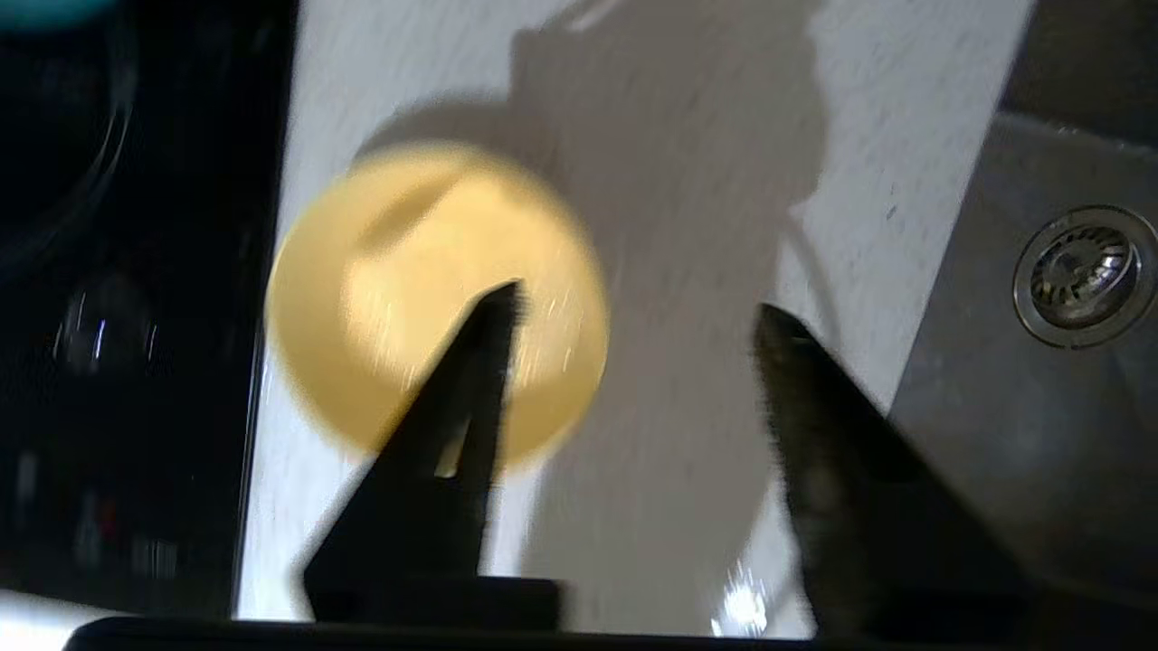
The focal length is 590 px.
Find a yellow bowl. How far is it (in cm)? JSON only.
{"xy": [440, 224], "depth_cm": 25.5}
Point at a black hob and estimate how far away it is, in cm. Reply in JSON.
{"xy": [147, 93], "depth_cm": 24.6}
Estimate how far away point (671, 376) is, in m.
0.279
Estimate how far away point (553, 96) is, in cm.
25.2
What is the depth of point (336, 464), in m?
0.289
